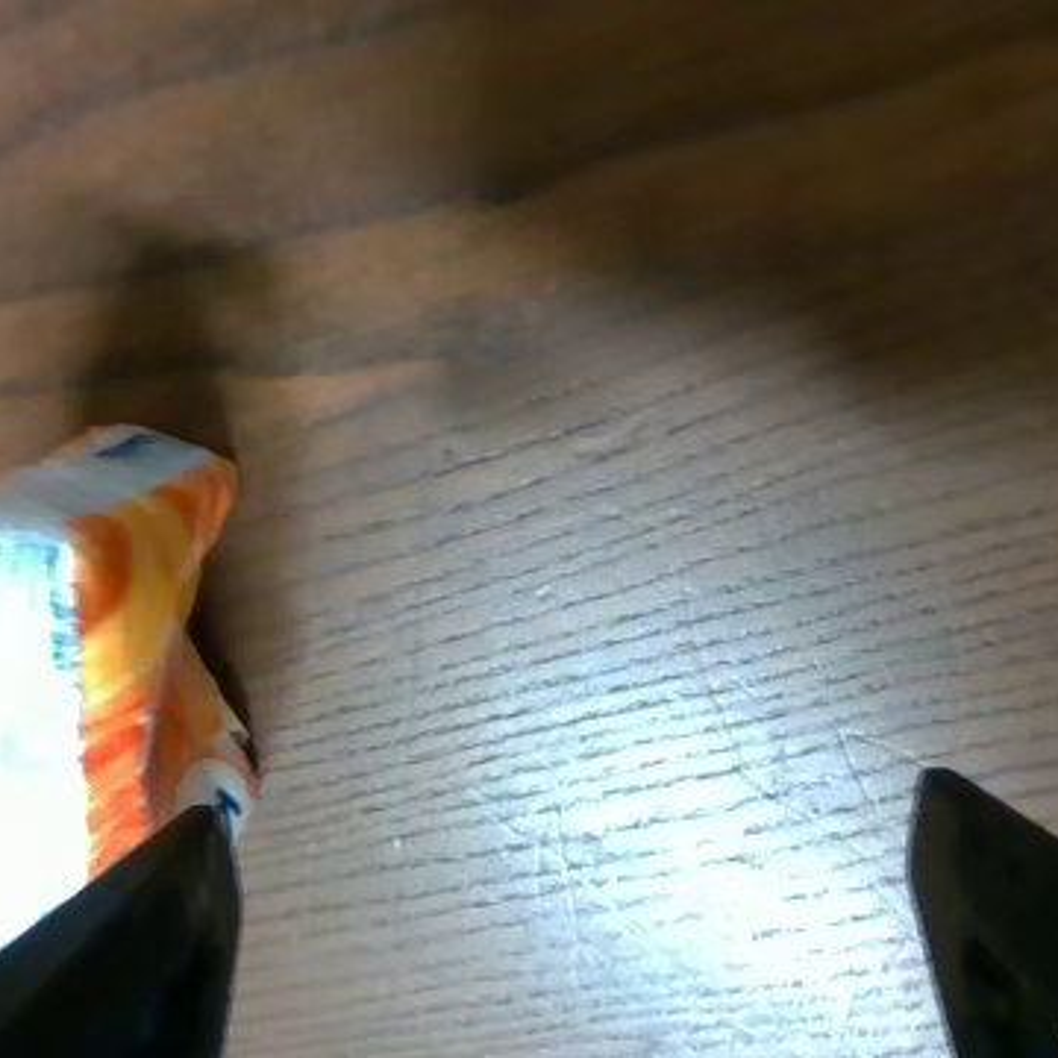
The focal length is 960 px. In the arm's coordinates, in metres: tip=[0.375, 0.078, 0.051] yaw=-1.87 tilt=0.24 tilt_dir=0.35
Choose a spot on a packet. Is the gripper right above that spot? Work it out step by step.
Packet: pixel (74, 730)
Going straight down, the gripper lands at: (604, 650)
Gap right in the image ≈ -0.057 m
Gap up in the image ≈ 0.005 m (as if seen from straight overhead; perspective puts the point's pixel below the landing spot)
Image right, in the arm's axes = (cos(yaw), sin(yaw)) = (cos(-1.87), sin(-1.87)) = (-0.295, -0.956)
Image up, in the arm's axes = (-sin(yaw), cos(yaw)) = (0.956, -0.295)
Move = gap right · image right + gap up · image up = -0.057 · (-0.295, -0.956) + 0.005 · (0.956, -0.295) = (0.022, 0.053) m
Target = tip + move = (0.375, 0.078) + (0.022, 0.053) = (0.397, 0.131) m
Length of the move = √(0.022² + 0.053²) = 0.057 m
Lined up (within 0.02 m)? 0.057 ≥ 0.02, so no
